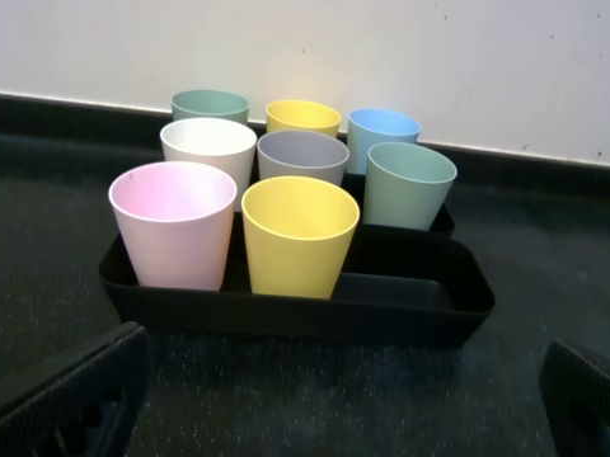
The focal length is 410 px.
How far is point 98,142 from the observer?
1.702 feet

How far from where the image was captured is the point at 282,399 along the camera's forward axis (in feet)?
0.816

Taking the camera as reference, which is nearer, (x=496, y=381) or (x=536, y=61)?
(x=496, y=381)

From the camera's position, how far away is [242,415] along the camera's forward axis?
237mm

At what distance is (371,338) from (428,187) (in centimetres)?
13.2

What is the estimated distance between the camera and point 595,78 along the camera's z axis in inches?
18.59

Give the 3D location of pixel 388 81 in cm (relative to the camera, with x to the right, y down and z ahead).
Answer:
(10.0, -17.4, 48.5)

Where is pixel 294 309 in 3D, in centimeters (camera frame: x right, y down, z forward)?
(-0.6, 5.2, 26.6)

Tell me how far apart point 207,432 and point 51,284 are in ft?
0.572

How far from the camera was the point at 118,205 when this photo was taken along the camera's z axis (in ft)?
0.863

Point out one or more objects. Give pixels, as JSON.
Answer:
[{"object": "tray", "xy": [436, 298]}]

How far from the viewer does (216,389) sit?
25.0cm

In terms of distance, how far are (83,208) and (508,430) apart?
0.399 metres

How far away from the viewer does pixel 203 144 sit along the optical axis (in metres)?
0.372

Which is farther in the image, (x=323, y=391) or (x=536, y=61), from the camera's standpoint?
(x=536, y=61)

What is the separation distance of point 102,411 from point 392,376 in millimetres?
212

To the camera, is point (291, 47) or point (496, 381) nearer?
point (496, 381)

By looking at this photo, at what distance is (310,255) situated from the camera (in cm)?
24.4
